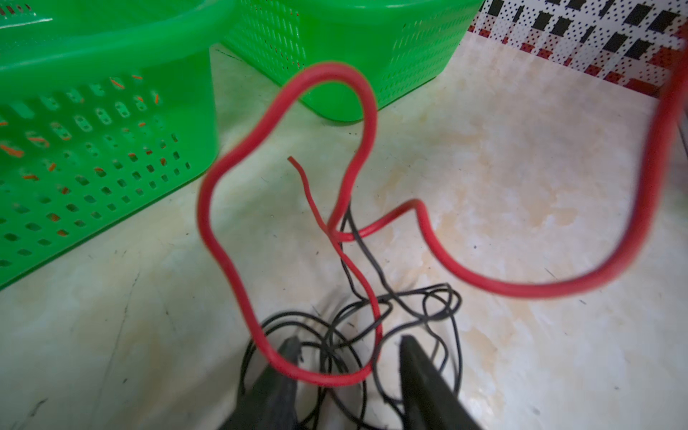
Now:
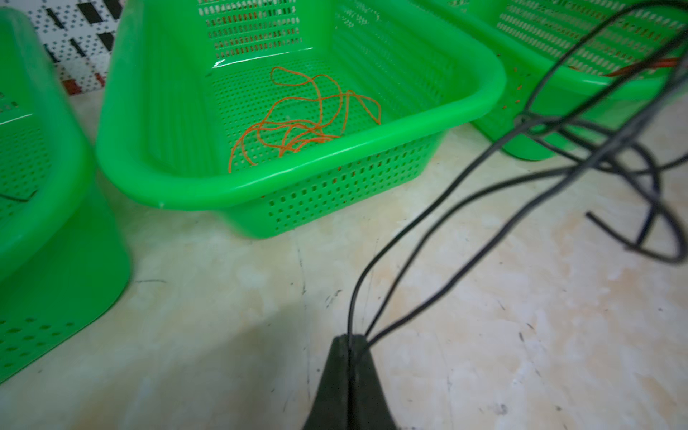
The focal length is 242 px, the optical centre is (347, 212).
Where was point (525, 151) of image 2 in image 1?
[343, 111]
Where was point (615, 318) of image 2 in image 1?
[438, 274]
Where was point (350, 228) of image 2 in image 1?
[86, 277]
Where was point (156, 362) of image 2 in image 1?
out of view
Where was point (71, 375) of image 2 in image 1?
out of view
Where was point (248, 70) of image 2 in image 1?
out of view
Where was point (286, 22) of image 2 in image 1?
out of view
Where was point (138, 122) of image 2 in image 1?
out of view
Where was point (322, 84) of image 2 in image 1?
hidden
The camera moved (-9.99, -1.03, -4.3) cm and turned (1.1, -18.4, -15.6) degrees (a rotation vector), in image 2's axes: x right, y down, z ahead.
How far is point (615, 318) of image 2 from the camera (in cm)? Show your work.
In image 1: (438, 274)
Lens distortion: small, but non-square pixels can throw off triangulation
Estimated depth ≈ 17.0 cm
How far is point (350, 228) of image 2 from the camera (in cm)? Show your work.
In image 1: (86, 277)
Lens distortion: small
Corrected for the turn = (86, 277) rotated by (-1.1, 18.4, 15.6) degrees = (207, 219)
Disparity in x = 207 - 350 = -143 px
Pixels from centre = 207 - 347 = -140 px
Depth = (focal length × move right - pixels from centre × move ahead) / disparity = (242 × (-9.99) - (-140) × (-4.3)) / (-143) = (-2417.58 - 602) / (-143) = -3019.58 / (-143) = 21.1 cm
